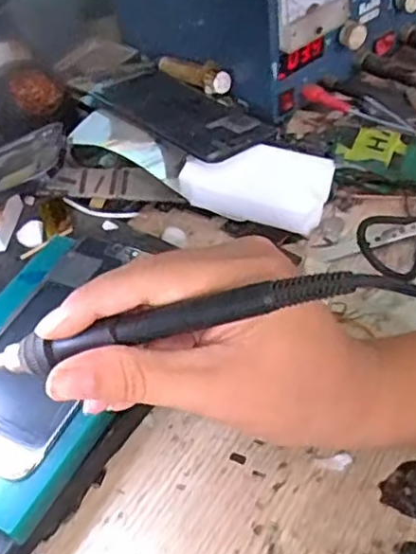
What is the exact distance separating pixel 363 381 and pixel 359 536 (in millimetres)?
83

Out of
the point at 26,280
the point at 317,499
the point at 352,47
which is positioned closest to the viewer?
the point at 317,499

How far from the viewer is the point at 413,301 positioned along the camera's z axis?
399 mm

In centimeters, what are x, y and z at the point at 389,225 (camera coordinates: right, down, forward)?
(11.7, -3.4, 41.7)

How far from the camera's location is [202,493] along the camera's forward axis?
0.34 m

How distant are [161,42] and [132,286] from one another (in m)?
0.38

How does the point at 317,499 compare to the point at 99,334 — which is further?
the point at 317,499

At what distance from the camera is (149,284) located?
0.27m

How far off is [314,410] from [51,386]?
10.9 centimetres

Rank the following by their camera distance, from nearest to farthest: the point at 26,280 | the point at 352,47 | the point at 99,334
the point at 99,334 < the point at 26,280 < the point at 352,47

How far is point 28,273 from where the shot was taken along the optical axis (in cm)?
40.4

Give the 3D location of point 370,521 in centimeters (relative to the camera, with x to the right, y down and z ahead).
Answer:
(7.8, 11.8, 31.7)

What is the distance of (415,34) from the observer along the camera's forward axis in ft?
1.80

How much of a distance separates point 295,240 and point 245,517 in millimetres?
191

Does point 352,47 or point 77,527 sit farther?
point 352,47

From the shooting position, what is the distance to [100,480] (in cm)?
34.8

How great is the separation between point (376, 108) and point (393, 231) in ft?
0.43

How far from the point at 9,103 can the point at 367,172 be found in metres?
0.29

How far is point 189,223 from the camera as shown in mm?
469

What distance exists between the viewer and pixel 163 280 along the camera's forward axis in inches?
10.54

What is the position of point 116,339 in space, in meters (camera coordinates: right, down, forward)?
(-0.039, 0.026, 0.274)

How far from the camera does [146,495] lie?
0.34m
